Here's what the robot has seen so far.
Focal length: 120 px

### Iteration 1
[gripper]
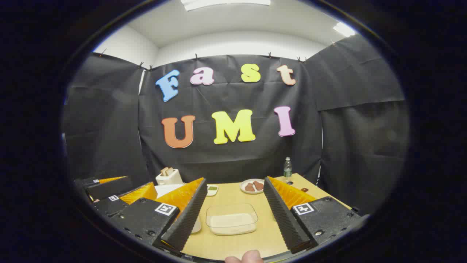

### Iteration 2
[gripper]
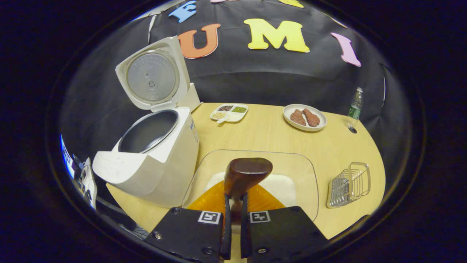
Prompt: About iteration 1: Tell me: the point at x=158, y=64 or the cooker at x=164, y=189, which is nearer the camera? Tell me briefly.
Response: It looks like the cooker at x=164, y=189 is nearer.

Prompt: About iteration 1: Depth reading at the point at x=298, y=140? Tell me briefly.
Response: Estimated at 1.043 m.

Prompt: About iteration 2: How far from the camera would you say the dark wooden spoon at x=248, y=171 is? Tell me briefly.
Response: About 0.073 m.

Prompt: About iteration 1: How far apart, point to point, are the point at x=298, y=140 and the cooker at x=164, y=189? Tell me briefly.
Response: Around 1.173 m.

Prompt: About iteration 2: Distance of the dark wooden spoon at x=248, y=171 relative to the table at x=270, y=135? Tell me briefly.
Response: Somewhere around 0.357 m.

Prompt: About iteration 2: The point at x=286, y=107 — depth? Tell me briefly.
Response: Maybe 0.510 m.

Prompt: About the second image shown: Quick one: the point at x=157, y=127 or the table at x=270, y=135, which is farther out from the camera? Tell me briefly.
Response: I think the table at x=270, y=135.

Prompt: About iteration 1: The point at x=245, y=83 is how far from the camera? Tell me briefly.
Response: Approximately 1.050 m.

